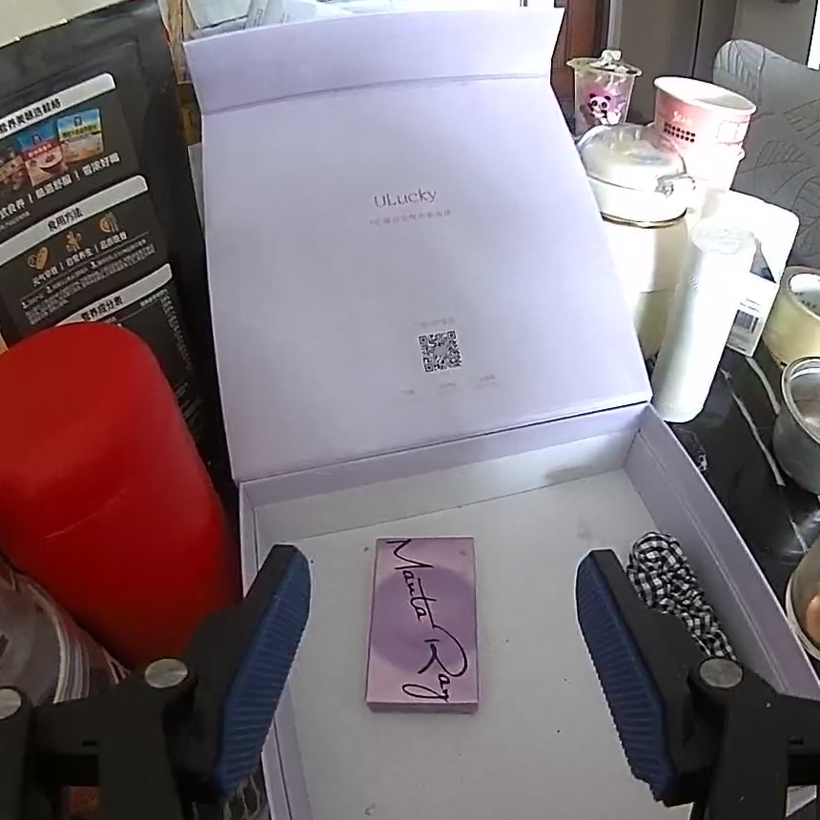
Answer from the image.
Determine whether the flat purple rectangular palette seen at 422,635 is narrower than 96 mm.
yes
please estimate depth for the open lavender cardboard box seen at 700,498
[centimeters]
27.1 cm
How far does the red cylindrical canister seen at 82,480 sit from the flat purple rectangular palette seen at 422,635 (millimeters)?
163 mm
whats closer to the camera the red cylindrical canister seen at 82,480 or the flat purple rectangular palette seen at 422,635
the red cylindrical canister
